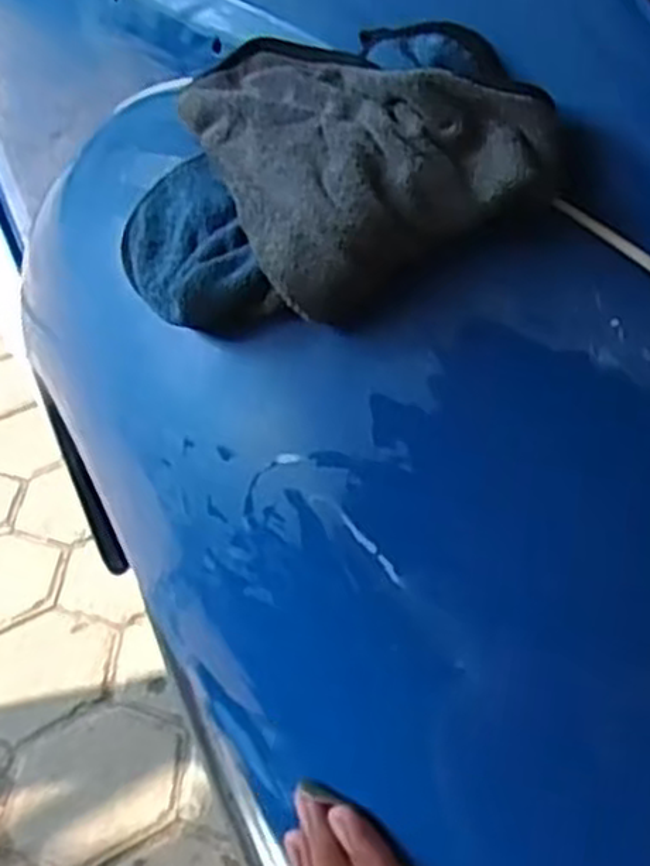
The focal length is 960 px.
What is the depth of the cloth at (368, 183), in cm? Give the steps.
Opposite edges: (252, 253), (548, 99)
True size: about 16.6 cm
Size in pixels = sqrt((548 - 252)^2 + (253 - 99)^2) = 334 px
Depth = focal length * true size / size in pixels = 960 * 16.6 / 334 = 47.7 cm
